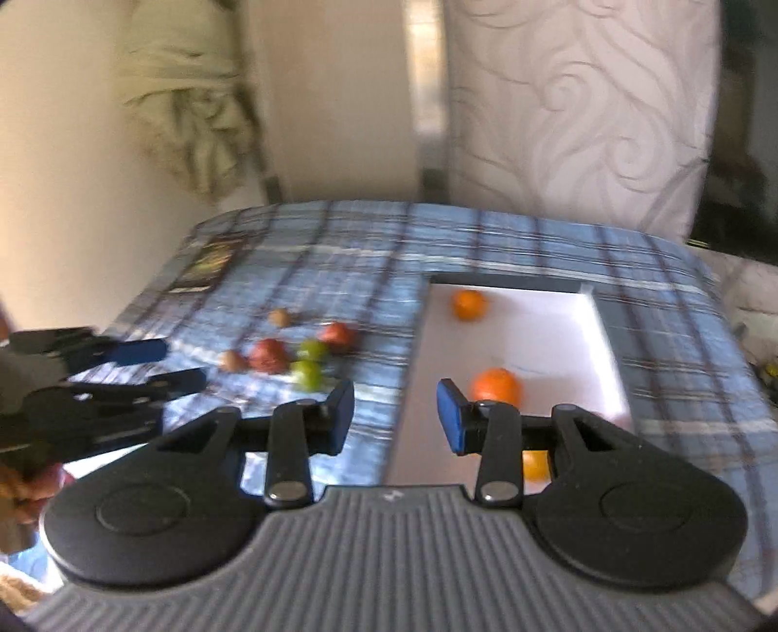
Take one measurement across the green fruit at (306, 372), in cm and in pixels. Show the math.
Physical span ≈ 2.8 cm
Endpoints: (306, 359), (306, 390)
Span in pixels = 390 - 359 = 31 px
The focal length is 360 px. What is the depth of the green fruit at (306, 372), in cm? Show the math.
Depth = focal length × physical span / span in pixels = 360 × 2.8 / 31 = 32.5 cm
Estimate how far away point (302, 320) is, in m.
0.396
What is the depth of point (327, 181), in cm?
68.5
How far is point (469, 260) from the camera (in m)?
0.468
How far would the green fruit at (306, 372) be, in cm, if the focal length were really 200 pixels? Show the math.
Depth = focal length × physical span / span in pixels = 200 × 2.8 / 31 = 18.1 cm
